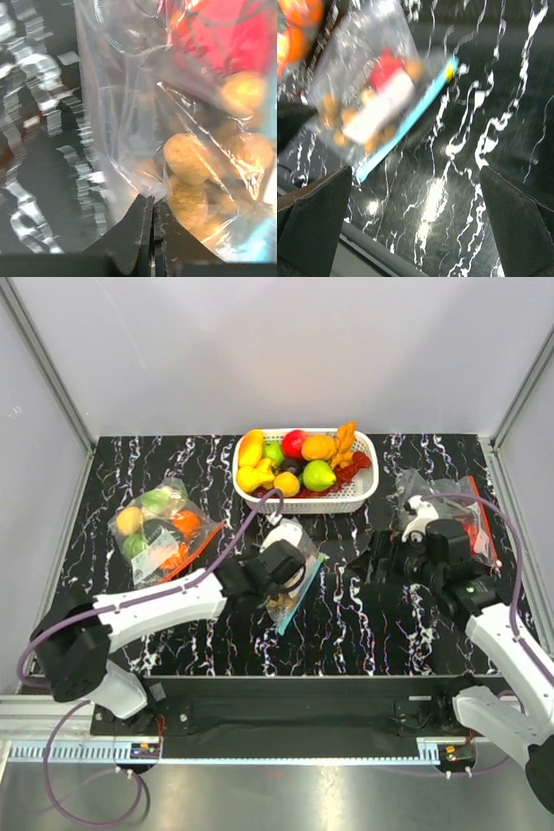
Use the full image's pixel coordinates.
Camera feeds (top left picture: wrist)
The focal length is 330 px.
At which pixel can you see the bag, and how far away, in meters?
[132, 109], 0.250 meters

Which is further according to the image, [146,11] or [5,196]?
[5,196]

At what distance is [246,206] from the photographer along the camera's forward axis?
23.1cm

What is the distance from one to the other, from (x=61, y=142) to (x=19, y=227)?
8.3 cm

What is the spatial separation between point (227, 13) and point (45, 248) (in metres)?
0.230

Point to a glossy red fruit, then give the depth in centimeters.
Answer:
(230, 28), 23.2 centimeters

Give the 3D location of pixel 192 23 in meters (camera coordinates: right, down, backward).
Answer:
(0.038, -0.081, -0.237)

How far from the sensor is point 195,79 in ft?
0.781

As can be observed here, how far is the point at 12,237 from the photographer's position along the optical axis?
281mm

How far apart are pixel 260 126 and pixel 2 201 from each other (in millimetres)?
216

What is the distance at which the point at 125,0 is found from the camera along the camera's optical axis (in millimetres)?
249

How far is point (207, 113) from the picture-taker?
238 millimetres

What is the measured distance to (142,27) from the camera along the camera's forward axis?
0.809ft

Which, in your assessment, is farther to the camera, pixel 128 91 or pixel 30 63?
pixel 30 63

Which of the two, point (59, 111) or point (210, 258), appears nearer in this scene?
point (210, 258)

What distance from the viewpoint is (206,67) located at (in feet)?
0.774

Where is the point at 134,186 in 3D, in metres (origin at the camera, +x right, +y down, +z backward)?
(-0.003, 0.037, -0.251)

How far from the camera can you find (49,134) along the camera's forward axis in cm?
26.9

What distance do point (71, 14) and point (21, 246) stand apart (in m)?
0.192
